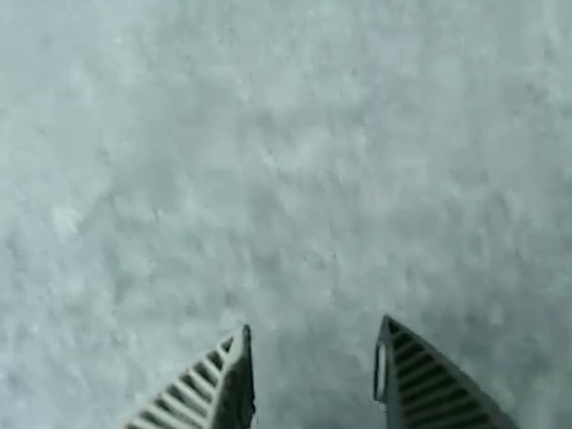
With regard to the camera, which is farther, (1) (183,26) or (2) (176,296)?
(1) (183,26)

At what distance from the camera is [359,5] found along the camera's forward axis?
9.55 inches

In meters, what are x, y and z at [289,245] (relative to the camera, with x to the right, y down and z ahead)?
(0.001, 0.010, 0.193)

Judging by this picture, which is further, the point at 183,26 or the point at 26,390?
the point at 183,26

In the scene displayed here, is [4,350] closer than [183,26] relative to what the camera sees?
Yes

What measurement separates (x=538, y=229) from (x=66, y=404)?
158mm

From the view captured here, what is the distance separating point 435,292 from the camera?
0.566 feet

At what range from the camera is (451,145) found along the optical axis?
19.7 cm

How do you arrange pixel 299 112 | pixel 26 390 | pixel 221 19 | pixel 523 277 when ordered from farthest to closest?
pixel 221 19, pixel 299 112, pixel 26 390, pixel 523 277

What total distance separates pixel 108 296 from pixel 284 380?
70 millimetres

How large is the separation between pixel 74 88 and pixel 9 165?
0.043 m

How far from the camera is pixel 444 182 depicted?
0.624 ft

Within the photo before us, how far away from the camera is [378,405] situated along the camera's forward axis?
0.528 ft

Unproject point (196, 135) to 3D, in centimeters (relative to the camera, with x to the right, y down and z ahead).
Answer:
(-3.5, -3.1, 22.7)

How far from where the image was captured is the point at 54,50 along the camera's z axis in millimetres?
271

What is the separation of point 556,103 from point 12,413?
20.8 centimetres

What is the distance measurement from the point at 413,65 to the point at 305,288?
97mm

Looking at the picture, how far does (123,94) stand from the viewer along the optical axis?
24.7cm

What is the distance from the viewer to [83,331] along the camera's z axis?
0.641 ft

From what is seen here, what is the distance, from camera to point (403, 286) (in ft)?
0.578

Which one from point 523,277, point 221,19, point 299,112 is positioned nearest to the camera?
point 523,277

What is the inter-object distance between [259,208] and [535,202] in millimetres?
91

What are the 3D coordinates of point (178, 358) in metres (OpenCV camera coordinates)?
(-0.034, 0.046, 0.183)
